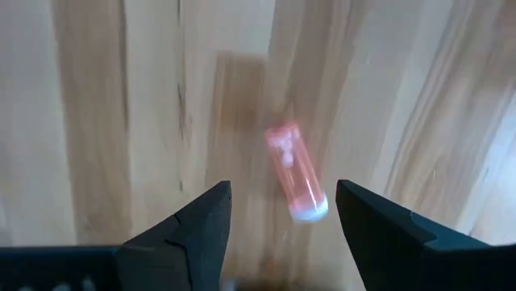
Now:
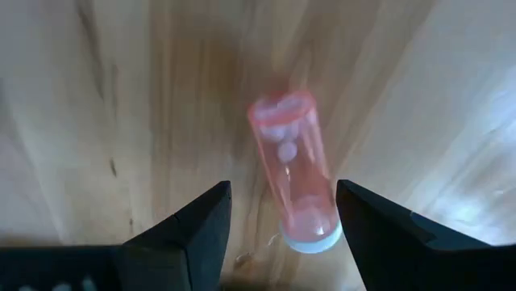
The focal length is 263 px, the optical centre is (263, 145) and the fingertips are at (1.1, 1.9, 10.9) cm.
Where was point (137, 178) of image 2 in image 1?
[195, 191]
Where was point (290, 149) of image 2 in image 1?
[289, 157]
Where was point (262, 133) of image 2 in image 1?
[271, 147]
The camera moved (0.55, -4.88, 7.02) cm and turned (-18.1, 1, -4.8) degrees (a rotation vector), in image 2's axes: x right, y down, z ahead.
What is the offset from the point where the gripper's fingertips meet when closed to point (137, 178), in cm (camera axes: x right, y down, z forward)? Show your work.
Same point in image 1: (195, 191)
Lens distortion: small
With the camera's turn undone = (195, 191) rotated by (18.1, -1, 4.8) degrees = (190, 101)
Disparity in y = 101 - 178 = -77 px
Pixels from centre = 101 - 145 = -44 px
Depth = (focal length × move down - pixels from centre × move ahead) / disparity = (263 × (-4.88) - (-44) × 7.02) / (-77) = (-1283.44 - (-308.88)) / (-77) = -974.56 / (-77) = 12.7 cm
Right of the camera = (x - centre x) × depth / focal length = (137 - 263) × 12.7 / 263 = -6.1 cm
Down from the camera = (y - centre y) × depth / focal length = (178 - 145) × 12.7 / 263 = 1.6 cm
From the fingertips = (right, down, depth) - fingertips = (-6.1, 1.6, 12.7) - (1.1, 1.9, 10.9) = (-7.2, -0.3, 1.8) cm
Between the fingers? no
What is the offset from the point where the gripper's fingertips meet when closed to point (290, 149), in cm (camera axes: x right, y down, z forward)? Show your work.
Same point in image 1: (289, 157)
Lens distortion: small
With the camera's turn undone = (289, 157) rotated by (18.1, -1, 4.8) degrees = (288, 74)
Disparity in y = 74 - 149 = -75 px
Pixels from centre = 74 - 145 = -71 px
Depth = (focal length × move down - pixels from centre × move ahead) / disparity = (263 × (-4.88) - (-71) × 7.02) / (-75) = (-1283.44 - (-498.42)) / (-75) = -785.02 / (-75) = 10.5 cm
Right of the camera = (x - centre x) × depth / focal length = (290 - 263) × 10.5 / 263 = 1.1 cm
Down from the camera = (y - centre y) × depth / focal length = (149 - 145) × 10.5 / 263 = 0.2 cm
From the fingertips = (right, down, depth) - fingertips = (1.1, 0.2, 10.5) - (1.1, 1.9, 10.9) = (0.0, -1.7, -0.4) cm
Between the fingers? maybe
